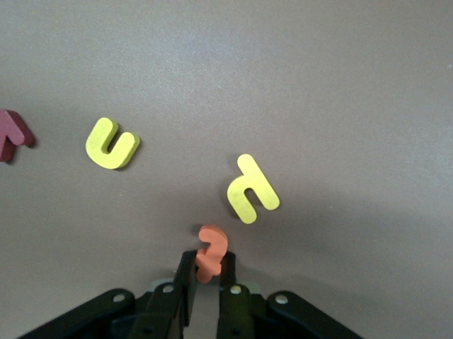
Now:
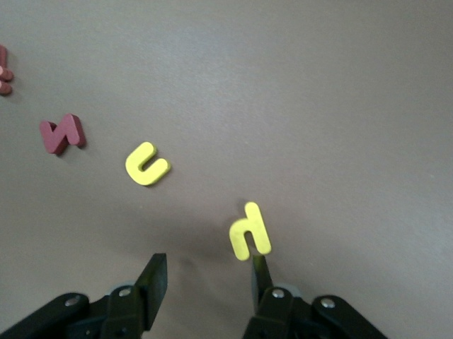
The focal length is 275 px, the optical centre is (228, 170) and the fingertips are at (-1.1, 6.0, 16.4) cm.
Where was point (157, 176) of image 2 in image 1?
[127, 154]
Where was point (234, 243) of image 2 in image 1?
[236, 206]
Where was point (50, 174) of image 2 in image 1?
[7, 186]
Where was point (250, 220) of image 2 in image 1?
[247, 176]
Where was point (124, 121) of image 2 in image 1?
[71, 102]
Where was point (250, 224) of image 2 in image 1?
[249, 180]
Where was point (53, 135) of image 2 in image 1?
out of view
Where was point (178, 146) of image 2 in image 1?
[141, 113]
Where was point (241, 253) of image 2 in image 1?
[247, 216]
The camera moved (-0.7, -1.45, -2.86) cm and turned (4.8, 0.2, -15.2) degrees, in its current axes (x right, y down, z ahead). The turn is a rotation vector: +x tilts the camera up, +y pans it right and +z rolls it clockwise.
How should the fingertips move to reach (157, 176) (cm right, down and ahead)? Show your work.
Match in image 1: (127, 154)
Lens distortion: small
Corrected for the turn = (127, 154) rotated by (-4.8, -0.2, 15.2) degrees = (131, 151)
Disparity in x = 131 − 157 = -26 px
Pixels from centre = 131 − 228 = -97 px
Depth = (focal length × move right − pixels from centre × move ahead) / disparity = (275 × (-0.7) − (-97) × (-2.86)) / (-26) = (-192.5 − 277.42) / (-26) = -469.92 / (-26) = 18.1 cm
Right of the camera = (x − centre x) × depth / focal length = (157 − 228) × 18.1 / 275 = -4.7 cm
Down from the camera = (y − centre y) × depth / focal length = (176 − 170) × 18.1 / 275 = 0.4 cm
Offset = (right, down, depth) − fingertips = (-4.7, 0.4, 18.1) − (-1.1, 6.0, 16.4) = (-3.6, -5.6, 1.7) cm
Would closing now pinch that exact spot? no
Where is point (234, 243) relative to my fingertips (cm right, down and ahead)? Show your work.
Match in image 1: (236, 206)
Lens distortion: small
Corrected for the turn = (236, 206) rotated by (-4.8, -0.2, 15.2) degrees = (222, 230)
Disparity in y = 230 − 243 = -13 px
Pixels from centre = 230 − 170 = 60 px
Depth = (focal length × move down − pixels from centre × move ahead) / disparity = (275 × (-1.45) − 60 × (-2.86)) / (-13) = (-398.75 − (-171.6)) / (-13) = -227.15 / (-13) = 17.5 cm
Right of the camera = (x − centre x) × depth / focal length = (234 − 228) × 17.5 / 275 = 0.4 cm
Down from the camera = (y − centre y) × depth / focal length = (243 − 170) × 17.5 / 275 = 4.6 cm
Offset = (right, down, depth) − fingertips = (0.4, 4.6, 17.5) − (-1.1, 6.0, 16.4) = (1.5, -1.4, 1.1) cm
Would closing now pinch that exact spot? maybe
